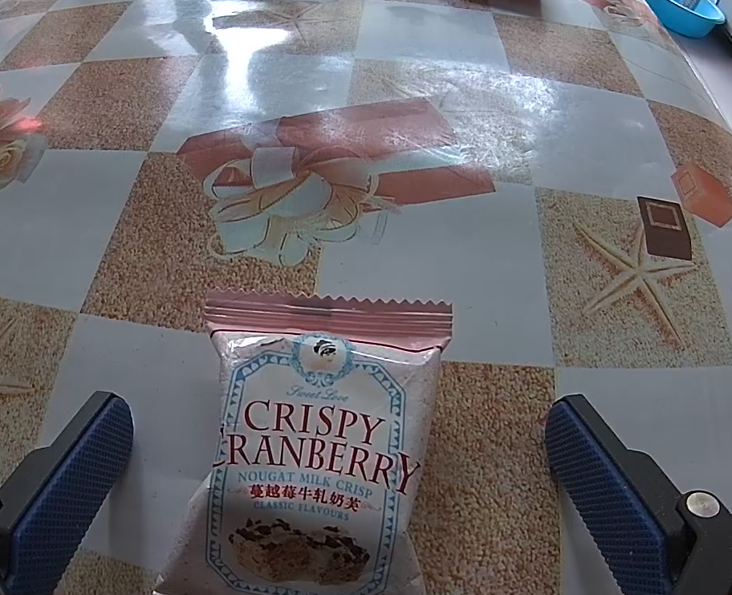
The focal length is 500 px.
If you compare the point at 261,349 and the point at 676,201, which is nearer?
the point at 261,349

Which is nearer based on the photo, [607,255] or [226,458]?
[226,458]

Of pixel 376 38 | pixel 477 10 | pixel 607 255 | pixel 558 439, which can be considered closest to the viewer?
pixel 558 439

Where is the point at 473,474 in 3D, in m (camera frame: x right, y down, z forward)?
(0.025, 0.041, 0.109)

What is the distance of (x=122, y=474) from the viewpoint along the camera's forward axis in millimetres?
103

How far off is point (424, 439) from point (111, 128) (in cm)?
15.5

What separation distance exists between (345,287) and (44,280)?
0.091m

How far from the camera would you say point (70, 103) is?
16.9 cm

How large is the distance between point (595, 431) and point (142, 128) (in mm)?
172

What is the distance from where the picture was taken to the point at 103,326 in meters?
0.122

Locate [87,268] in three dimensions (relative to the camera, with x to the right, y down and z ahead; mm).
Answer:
(-83, -7, 130)

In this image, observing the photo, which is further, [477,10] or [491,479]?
[477,10]

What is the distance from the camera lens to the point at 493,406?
0.117m

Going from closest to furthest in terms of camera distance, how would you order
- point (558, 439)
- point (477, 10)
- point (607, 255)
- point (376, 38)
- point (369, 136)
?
point (558, 439)
point (607, 255)
point (369, 136)
point (376, 38)
point (477, 10)

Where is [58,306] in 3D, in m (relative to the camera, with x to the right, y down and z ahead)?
(-0.088, 0.004, 0.123)

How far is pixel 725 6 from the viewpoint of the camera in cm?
123.5

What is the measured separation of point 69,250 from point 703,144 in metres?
0.250

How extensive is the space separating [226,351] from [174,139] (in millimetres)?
95

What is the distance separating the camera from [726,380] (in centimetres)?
12.0

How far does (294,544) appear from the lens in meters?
0.085

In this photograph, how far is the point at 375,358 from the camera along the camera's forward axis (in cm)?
10.3

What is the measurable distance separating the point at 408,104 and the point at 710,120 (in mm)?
152

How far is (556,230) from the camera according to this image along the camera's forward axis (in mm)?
146
